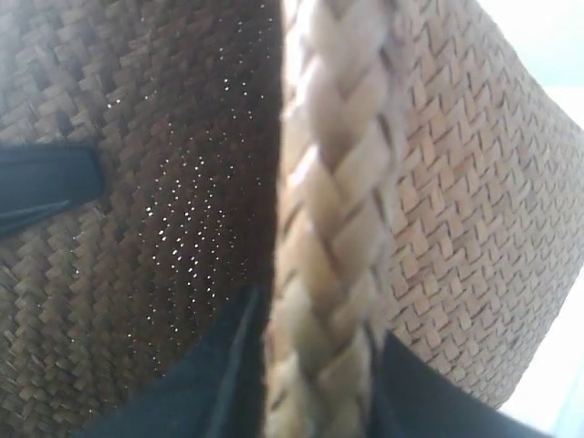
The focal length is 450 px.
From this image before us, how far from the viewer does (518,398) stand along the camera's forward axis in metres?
0.349

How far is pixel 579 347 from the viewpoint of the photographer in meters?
0.364

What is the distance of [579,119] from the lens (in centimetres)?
57.9

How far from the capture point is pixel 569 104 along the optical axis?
0.605 metres

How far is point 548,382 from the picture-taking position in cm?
35.0
